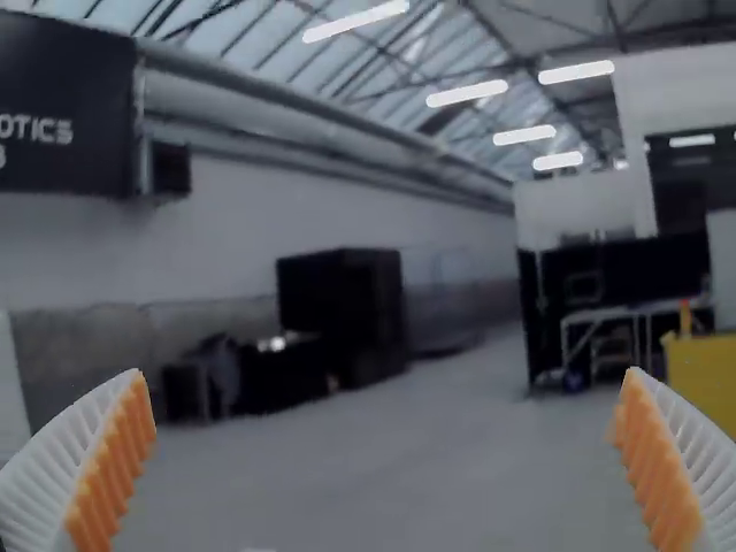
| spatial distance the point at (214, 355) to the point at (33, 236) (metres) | 2.4 |
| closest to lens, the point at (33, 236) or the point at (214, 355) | point at (33, 236) |
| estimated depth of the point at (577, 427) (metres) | 4.8 |
